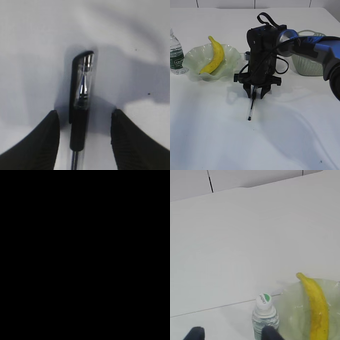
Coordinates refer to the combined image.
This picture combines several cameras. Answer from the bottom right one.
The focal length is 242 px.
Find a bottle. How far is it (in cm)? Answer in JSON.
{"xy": [265, 317], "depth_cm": 50.5}
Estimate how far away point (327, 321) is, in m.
0.587
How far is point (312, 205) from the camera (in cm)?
92.3
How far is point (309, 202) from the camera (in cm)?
93.4
